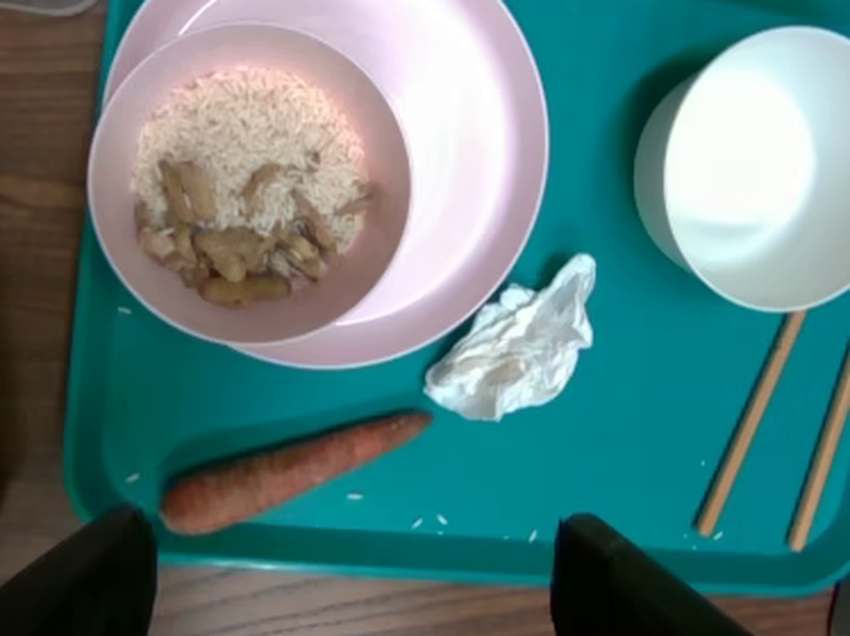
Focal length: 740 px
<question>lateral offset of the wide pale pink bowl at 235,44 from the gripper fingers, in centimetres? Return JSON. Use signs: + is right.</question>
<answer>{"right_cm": -4.6}</answer>
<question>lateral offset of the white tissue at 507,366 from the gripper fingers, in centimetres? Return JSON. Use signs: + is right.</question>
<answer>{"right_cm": 6.8}</answer>
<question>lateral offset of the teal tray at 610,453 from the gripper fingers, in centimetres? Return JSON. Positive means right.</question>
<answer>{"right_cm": 12.7}</answer>
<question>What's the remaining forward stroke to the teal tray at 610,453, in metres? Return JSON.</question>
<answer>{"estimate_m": 0.224}</answer>
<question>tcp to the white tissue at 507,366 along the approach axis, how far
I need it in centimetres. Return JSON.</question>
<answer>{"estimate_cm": 21.0}</answer>
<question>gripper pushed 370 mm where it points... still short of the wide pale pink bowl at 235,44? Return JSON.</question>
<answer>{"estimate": false}</answer>
